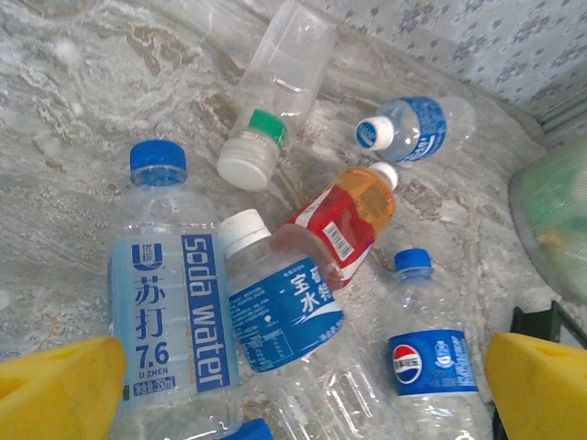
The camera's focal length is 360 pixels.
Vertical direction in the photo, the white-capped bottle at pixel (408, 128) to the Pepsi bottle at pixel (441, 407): down.
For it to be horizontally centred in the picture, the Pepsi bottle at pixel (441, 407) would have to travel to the left.
